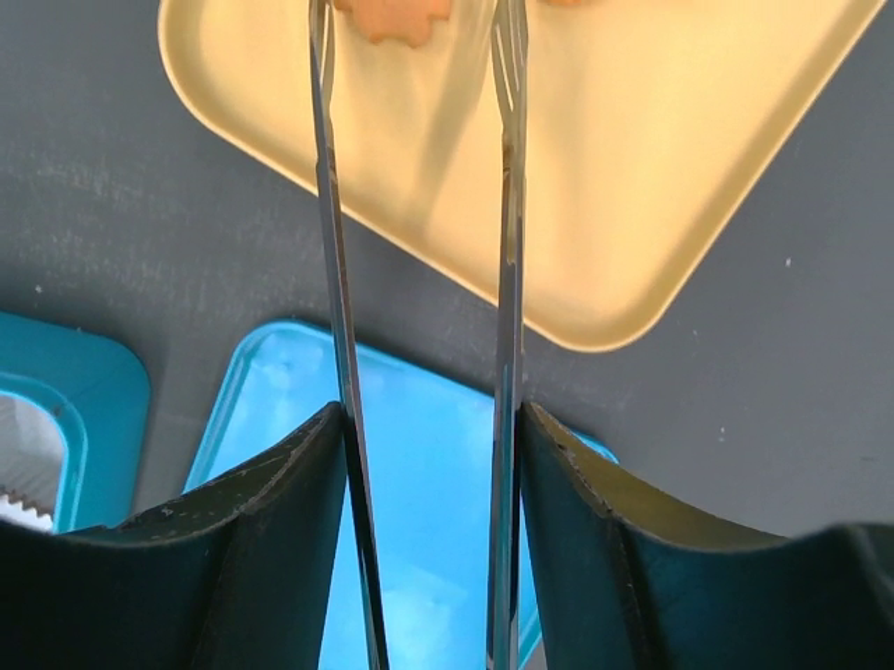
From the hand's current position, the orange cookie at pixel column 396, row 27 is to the left.
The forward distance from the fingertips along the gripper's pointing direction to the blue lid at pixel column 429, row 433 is 4.7 cm.
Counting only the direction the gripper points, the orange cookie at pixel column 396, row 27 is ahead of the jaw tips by 12.8 cm.
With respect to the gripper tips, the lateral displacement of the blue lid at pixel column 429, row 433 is 0.4 cm to the left.
